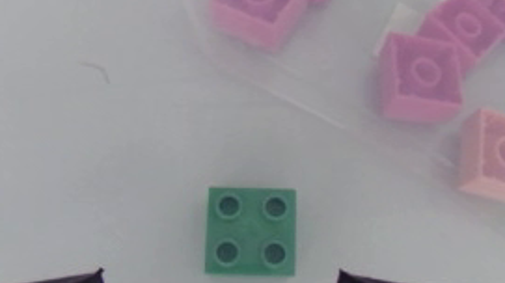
When pixel columns are numbered from the right, which object has the smaller column index, the green brick at pixel <252, 213> or the pink brick at pixel <500, 138>? the pink brick
Looking at this photo, which side of the green brick at pixel <252, 213> holds the pink brick at pixel <500, 138>, right or left? right
In pixel coordinates where y counts downward from the top row, which of the pink brick at pixel <500, 138> or the green brick at pixel <252, 213> has the larger y value? the green brick
